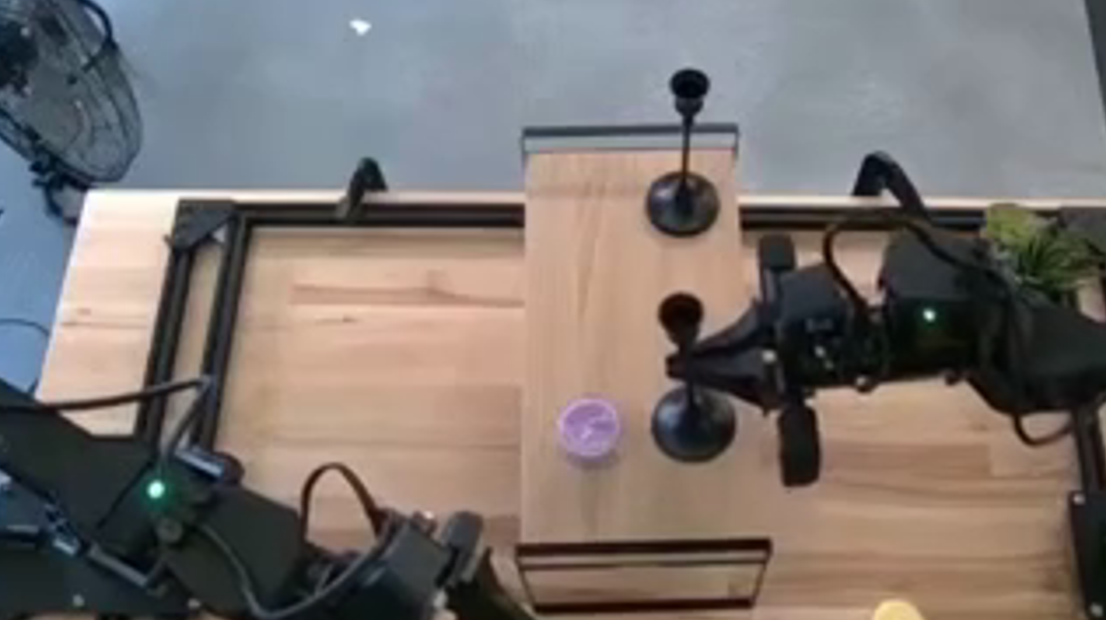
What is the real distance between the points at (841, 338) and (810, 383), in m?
0.073
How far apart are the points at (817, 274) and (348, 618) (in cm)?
36.9
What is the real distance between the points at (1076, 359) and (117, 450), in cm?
60.4
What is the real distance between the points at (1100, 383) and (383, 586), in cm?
48.9
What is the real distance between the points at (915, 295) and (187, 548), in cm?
45.4
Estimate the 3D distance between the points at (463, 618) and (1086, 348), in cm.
44.6
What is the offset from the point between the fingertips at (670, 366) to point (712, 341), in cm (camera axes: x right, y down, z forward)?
3.0, -1.8, -0.7
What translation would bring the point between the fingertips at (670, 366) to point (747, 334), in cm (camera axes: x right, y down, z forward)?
5.5, -2.2, -1.8
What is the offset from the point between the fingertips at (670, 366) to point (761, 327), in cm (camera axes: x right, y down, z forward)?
6.5, -2.7, -1.7
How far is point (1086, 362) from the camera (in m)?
0.740
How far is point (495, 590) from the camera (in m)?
0.675
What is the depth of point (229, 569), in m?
0.551
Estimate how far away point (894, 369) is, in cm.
78.7
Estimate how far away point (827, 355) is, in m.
0.734
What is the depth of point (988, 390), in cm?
75.5
